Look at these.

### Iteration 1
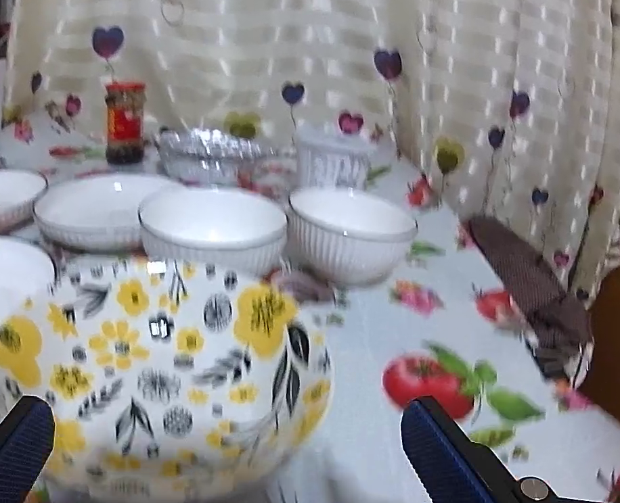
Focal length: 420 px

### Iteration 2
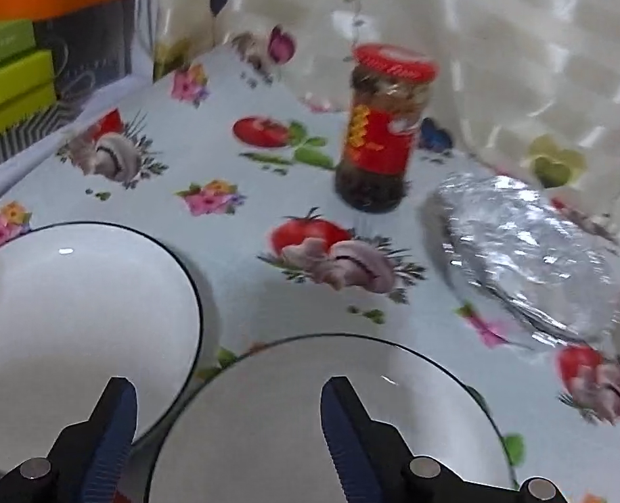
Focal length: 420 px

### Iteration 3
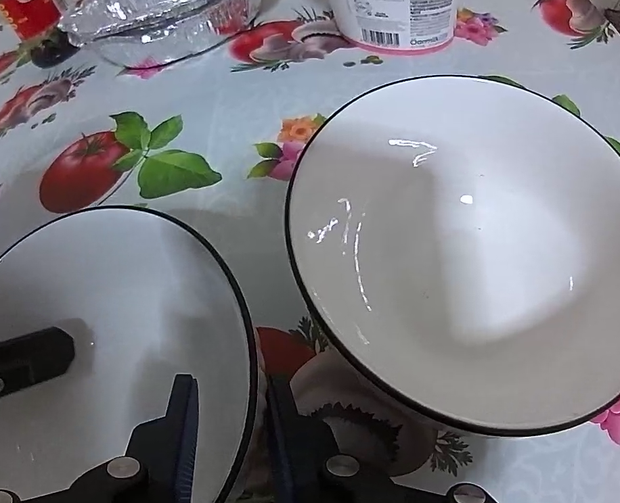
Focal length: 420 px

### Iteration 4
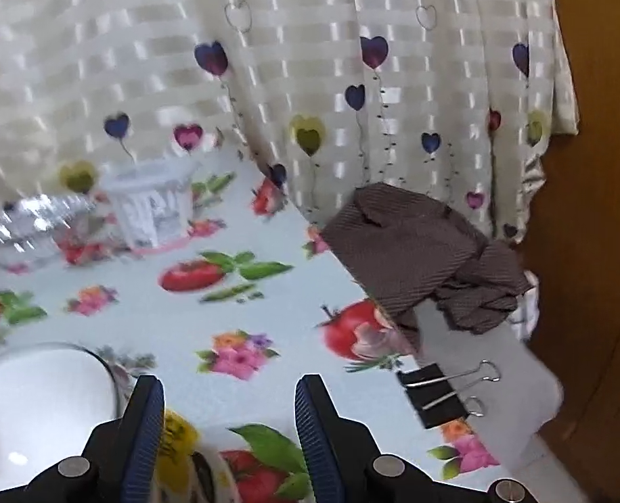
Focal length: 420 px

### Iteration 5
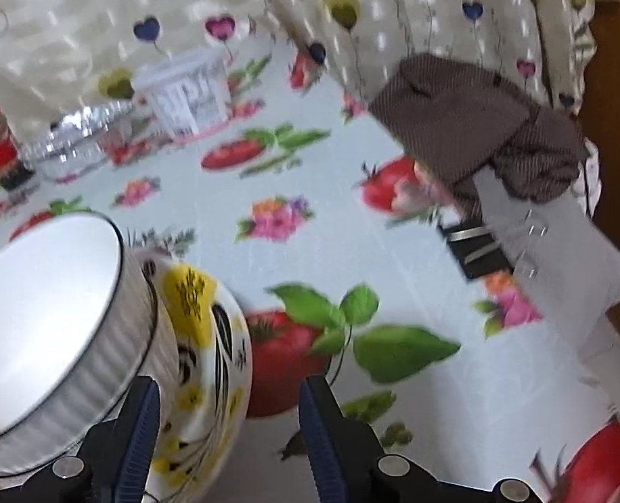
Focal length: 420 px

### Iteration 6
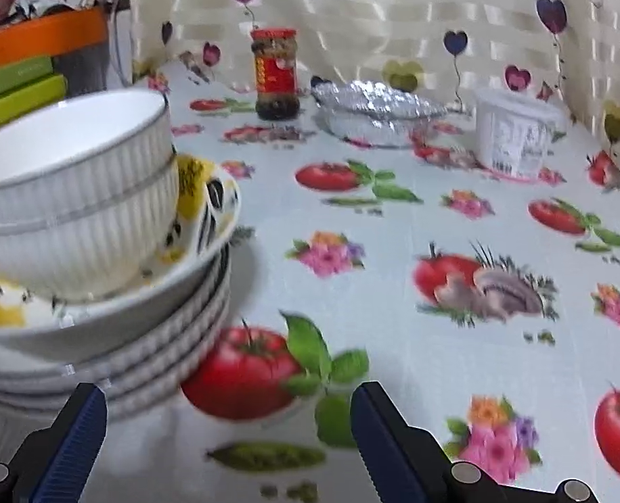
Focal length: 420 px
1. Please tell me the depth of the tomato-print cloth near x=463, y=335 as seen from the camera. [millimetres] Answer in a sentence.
The depth of the tomato-print cloth near x=463, y=335 is 245 millimetres.
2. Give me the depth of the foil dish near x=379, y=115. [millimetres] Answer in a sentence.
The estimated depth of the foil dish near x=379, y=115 from the camera is 449 millimetres.
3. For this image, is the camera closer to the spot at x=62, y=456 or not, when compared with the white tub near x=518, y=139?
yes
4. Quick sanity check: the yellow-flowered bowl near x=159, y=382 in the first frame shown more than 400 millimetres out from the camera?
no
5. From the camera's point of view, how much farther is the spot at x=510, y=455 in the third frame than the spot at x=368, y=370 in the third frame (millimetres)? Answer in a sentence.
The distance from the camera to the spot at x=510, y=455 in the third frame exceeds that to the spot at x=368, y=370 in the third frame by 38 millimetres.
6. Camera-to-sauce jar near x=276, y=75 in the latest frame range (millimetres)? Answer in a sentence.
From where the picture was taken, the sauce jar near x=276, y=75 in the latest frame is about 542 millimetres away.
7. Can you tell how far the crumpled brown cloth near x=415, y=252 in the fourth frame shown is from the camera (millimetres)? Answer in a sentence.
The crumpled brown cloth near x=415, y=252 in the fourth frame shown is at a depth of 668 millimetres.
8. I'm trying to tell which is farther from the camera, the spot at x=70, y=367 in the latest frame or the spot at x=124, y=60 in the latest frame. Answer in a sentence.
Of the pair the spot at x=70, y=367 in the latest frame and the spot at x=124, y=60 in the latest frame, the one farther out is the spot at x=124, y=60 in the latest frame.
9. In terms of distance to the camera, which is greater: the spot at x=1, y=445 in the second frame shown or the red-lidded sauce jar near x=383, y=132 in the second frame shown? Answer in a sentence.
Comparing the spot at x=1, y=445 in the second frame shown with the red-lidded sauce jar near x=383, y=132 in the second frame shown, the object at greater depth is the red-lidded sauce jar near x=383, y=132 in the second frame shown.
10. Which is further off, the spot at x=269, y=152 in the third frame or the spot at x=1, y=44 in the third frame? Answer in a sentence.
Measured from the camera, the farther of the spot at x=269, y=152 in the third frame and the spot at x=1, y=44 in the third frame is the spot at x=1, y=44 in the third frame.
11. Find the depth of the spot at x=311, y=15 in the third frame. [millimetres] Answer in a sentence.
The z-distance from the camera to the spot at x=311, y=15 in the third frame is 295 millimetres.
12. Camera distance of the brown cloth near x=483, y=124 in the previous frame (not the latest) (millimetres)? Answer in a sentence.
The camera's distance to the brown cloth near x=483, y=124 in the previous frame (not the latest) comes out to 579 millimetres.
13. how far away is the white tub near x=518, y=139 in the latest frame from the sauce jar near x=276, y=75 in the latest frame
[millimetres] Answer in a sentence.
In the real scene, the sauce jar near x=276, y=75 in the latest frame and the white tub near x=518, y=139 in the latest frame are separated by 328 millimetres, point to point.
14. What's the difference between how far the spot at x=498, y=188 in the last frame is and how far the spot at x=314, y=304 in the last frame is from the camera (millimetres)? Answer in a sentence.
Relative to the camera, the spot at x=498, y=188 in the last frame is deeper than the spot at x=314, y=304 in the last frame by 158 millimetres.
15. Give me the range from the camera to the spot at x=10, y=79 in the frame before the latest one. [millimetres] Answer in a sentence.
The spot at x=10, y=79 in the frame before the latest one appears at a camera distance of 542 millimetres.
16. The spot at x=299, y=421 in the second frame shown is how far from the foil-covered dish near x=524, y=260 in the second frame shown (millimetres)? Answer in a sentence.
In the real scene, the foil-covered dish near x=524, y=260 in the second frame shown and the spot at x=299, y=421 in the second frame shown are separated by 255 millimetres, point to point.
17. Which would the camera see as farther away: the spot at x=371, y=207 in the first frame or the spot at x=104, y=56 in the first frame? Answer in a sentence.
As for the spot at x=371, y=207 in the first frame and the spot at x=104, y=56 in the first frame, the farther away is the spot at x=104, y=56 in the first frame.
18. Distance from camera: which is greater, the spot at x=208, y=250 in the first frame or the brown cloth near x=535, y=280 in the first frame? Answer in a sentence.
Given the spot at x=208, y=250 in the first frame and the brown cloth near x=535, y=280 in the first frame, the farther one from the lens is the brown cloth near x=535, y=280 in the first frame.
